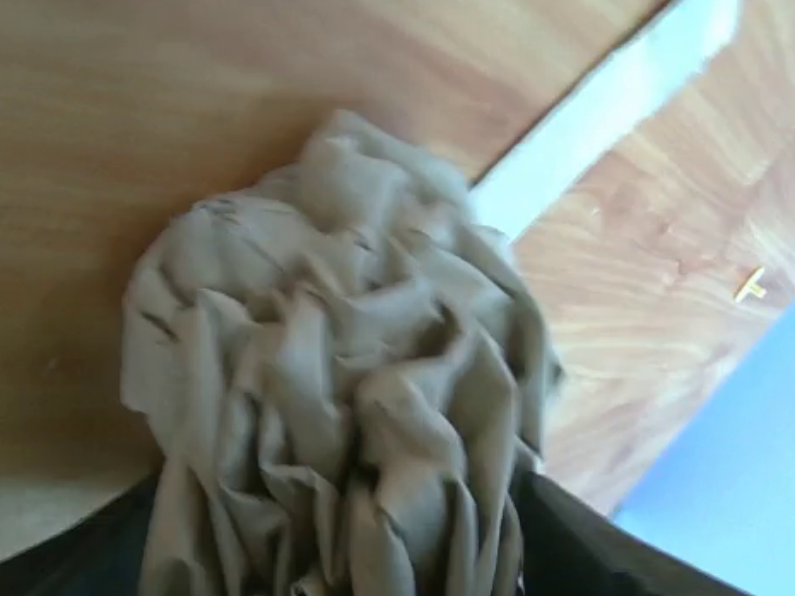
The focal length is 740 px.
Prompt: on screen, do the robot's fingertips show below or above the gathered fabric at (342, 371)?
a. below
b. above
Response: a

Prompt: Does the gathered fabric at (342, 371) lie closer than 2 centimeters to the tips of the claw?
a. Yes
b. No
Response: b

